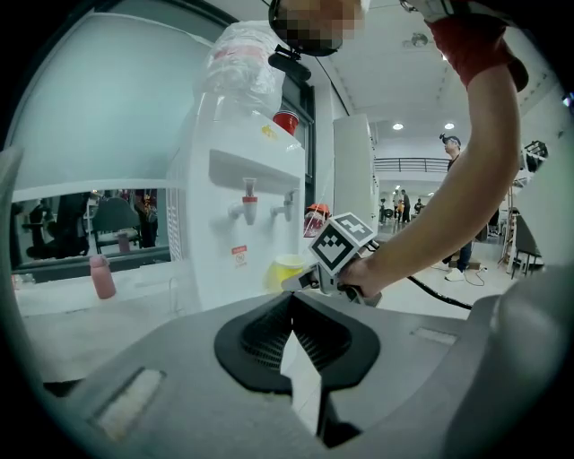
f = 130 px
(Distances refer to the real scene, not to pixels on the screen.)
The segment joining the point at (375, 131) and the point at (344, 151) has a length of 6736 mm.
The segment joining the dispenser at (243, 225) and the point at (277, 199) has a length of 113 mm.
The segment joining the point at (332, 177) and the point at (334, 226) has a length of 1506 mm.
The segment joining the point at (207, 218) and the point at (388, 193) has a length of 8848 mm.
